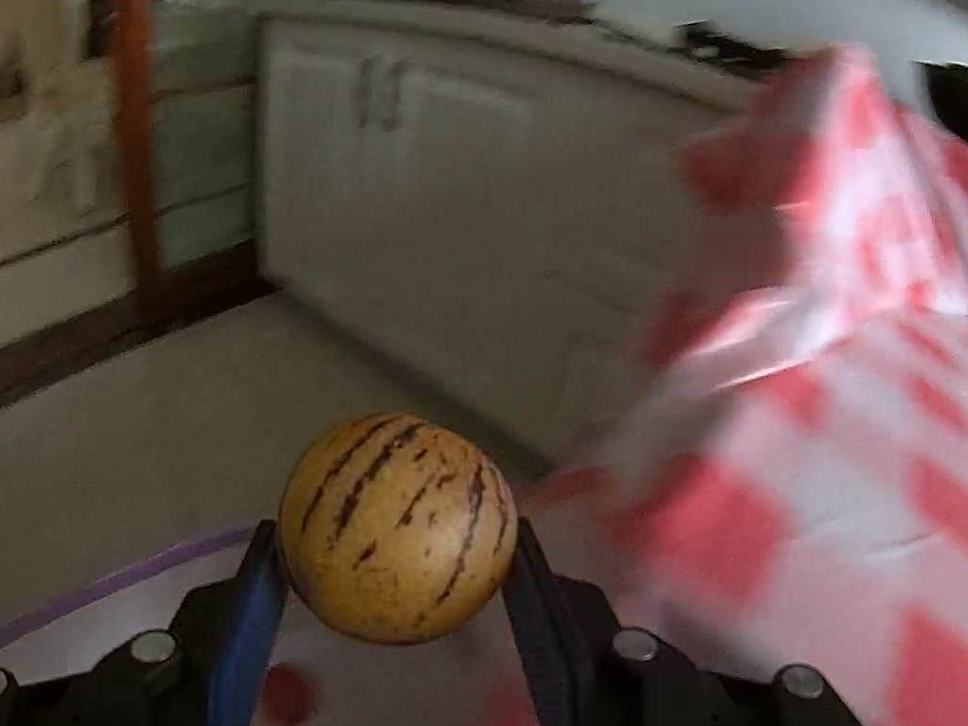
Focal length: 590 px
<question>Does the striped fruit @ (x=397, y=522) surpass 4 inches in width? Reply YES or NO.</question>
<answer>NO</answer>
